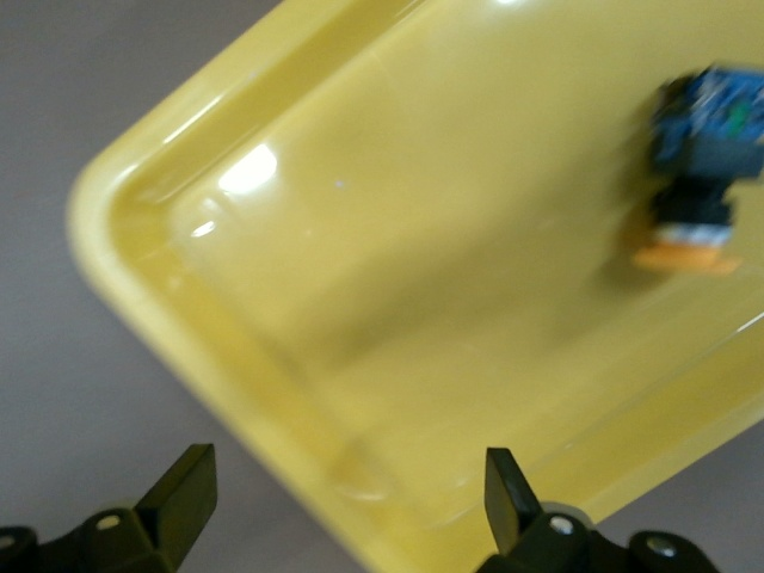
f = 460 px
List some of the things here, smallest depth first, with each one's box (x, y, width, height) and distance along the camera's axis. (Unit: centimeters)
blue toy figure: [634, 67, 130, 206]; 18.3 cm
yellow plastic tray: [70, 0, 694, 572]; 21.3 cm

